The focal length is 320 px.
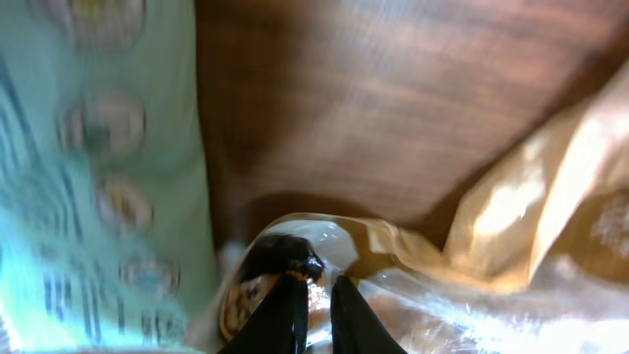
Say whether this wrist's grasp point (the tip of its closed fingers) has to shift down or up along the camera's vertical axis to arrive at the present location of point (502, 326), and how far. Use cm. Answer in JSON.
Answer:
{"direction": "down", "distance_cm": 1.9}

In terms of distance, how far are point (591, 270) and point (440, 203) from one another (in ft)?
0.199

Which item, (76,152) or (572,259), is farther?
(572,259)

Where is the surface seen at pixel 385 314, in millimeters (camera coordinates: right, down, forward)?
(22, 43, 102)

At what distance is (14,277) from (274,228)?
0.193 feet

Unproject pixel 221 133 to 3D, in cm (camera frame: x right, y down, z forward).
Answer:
(-2.4, -1.1, 8.0)

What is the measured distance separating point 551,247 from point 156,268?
116mm

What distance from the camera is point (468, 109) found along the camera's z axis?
0.084 m

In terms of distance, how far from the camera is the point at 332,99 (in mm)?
80

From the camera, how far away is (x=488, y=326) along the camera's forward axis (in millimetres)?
110

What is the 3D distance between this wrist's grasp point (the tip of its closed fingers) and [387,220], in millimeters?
31

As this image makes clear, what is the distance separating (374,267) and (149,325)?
2.39 inches

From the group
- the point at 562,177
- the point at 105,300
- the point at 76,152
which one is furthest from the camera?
the point at 562,177

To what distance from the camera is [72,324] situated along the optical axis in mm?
77

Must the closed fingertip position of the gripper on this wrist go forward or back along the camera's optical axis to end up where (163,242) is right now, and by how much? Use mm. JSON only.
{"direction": "back", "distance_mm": 29}

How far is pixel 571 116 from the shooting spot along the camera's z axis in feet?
0.288

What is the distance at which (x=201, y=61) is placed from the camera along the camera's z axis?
7.3cm

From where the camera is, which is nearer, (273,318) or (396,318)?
(273,318)

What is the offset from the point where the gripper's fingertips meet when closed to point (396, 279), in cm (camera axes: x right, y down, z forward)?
(2.5, -0.3, 0.1)

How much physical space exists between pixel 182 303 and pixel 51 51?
2.20 inches

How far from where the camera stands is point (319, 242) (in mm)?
90

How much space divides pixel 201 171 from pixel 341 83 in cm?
4.0

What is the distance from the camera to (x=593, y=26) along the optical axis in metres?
0.078

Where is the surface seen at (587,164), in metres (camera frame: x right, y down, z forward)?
(0.079, -0.004, 0.092)

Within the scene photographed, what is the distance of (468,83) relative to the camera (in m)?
0.081

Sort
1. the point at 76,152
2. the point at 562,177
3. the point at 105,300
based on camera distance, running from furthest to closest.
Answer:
1. the point at 562,177
2. the point at 105,300
3. the point at 76,152

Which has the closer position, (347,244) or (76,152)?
(76,152)
